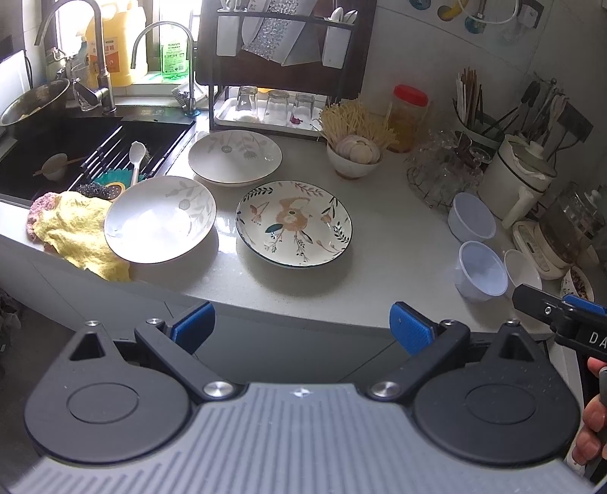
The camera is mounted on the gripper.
How far is the surface at x=325, y=196 from the dish rack near x=288, y=18?
Answer: Approximately 36.2 centimeters.
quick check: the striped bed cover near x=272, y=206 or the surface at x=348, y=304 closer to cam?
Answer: No striped bed cover in view.
Give the pixel coordinates of a yellow cloth.
Answer: x=76, y=231
How far is the surface at x=428, y=303 from where the picture was taken?
Answer: Approximately 41.8 centimeters.
Which is the closer of the two, the surface at x=312, y=102 or the white leaf-pattern plate near x=158, y=219?
Answer: The white leaf-pattern plate near x=158, y=219.
